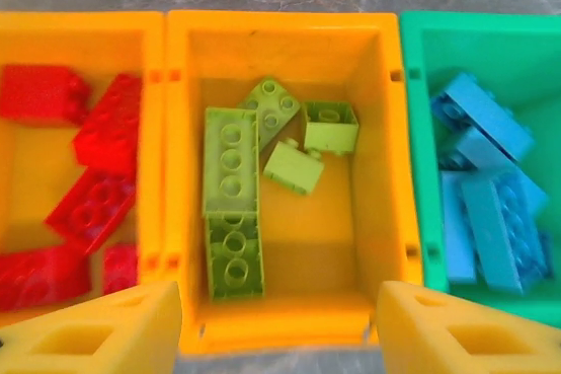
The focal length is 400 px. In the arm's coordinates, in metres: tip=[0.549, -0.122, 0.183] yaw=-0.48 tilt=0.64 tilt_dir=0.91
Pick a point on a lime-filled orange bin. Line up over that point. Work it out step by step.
Lime-filled orange bin: at (335, 241)
Spot straight below the gripper: (250, 253)
Error right in the picture ≈ 0.057 m
Error up in the picture ≈ 0.005 m
Picture right, in the arm's axes = (cos(yaw), sin(yaw)) = (cos(-0.48), sin(-0.48)) = (0.887, -0.462)
Picture up, in the arm's axes = (-sin(yaw), cos(yaw)) = (0.462, 0.887)
Move = error right × picture right + error up × picture up = 0.057 × (0.887, -0.462) + 0.005 × (0.462, 0.887) = (0.053, -0.022) m
Target = tip + move = (0.549, -0.122) + (0.053, -0.022) = (0.602, -0.144) m
Length of the move = √(0.053² + (-0.022)²) = 0.057 m
Already lined up (within 0.02 m)? 0.057 ≥ 0.02, so no
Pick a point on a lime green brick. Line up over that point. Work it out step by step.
Lime green brick: at (331, 125)
Spot straight below the gripper: (250, 253)
Error right in the picture ≈ 0.048 m
Error up in the picture ≈ 0.076 m
Picture right, in the arm's axes = (cos(yaw), sin(yaw)) = (cos(-0.48), sin(-0.48)) = (0.887, -0.462)
Picture up, in the arm's axes = (-sin(yaw), cos(yaw)) = (0.462, 0.887)
Move = error right × picture right + error up × picture up = 0.048 × (0.887, -0.462) + 0.076 × (0.462, 0.887) = (0.078, 0.045) m
Target = tip + move = (0.549, -0.122) + (0.078, 0.045) = (0.627, -0.077) m
Length of the move = √(0.078² + 0.045²) = 0.090 m
Already lined up (within 0.02 m)? 0.090 ≥ 0.02, so no
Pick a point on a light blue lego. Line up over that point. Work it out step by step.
Light blue lego: at (464, 104)
Spot straight below the gripper: (250, 253)
Error right in the picture ≈ 0.135 m
Error up in the picture ≈ 0.089 m
Picture right, in the arm's axes = (cos(yaw), sin(yaw)) = (cos(-0.48), sin(-0.48)) = (0.887, -0.462)
Picture up, in the arm's axes = (-sin(yaw), cos(yaw)) = (0.462, 0.887)
Move = error right × picture right + error up × picture up = 0.135 × (0.887, -0.462) + 0.089 × (0.462, 0.887) = (0.161, 0.017) m
Target = tip + move = (0.549, -0.122) + (0.161, 0.017) = (0.710, -0.105) m
Length of the move = √(0.161² + 0.017²) = 0.162 m
Already lined up (within 0.02 m)? 0.162 ≥ 0.02, so no
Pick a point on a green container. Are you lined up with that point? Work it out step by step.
Green container: at (538, 62)
Spot straight below the gripper: (250, 253)
Error right in the picture ≈ 0.175 m
Error up in the picture ≈ 0.112 m
Picture right, in the arm's axes = (cos(yaw), sin(yaw)) = (cos(-0.48), sin(-0.48)) = (0.887, -0.462)
Picture up, in the arm's axes = (-sin(yaw), cos(yaw)) = (0.462, 0.887)
Move = error right × picture right + error up × picture up = 0.175 × (0.887, -0.462) + 0.112 × (0.462, 0.887) = (0.207, 0.018) m
Target = tip + move = (0.549, -0.122) + (0.207, 0.018) = (0.756, -0.104) m
Length of the move = √(0.207² + 0.018²) = 0.208 m
Lined up (within 0.02 m)? 0.208 ≥ 0.02, so no
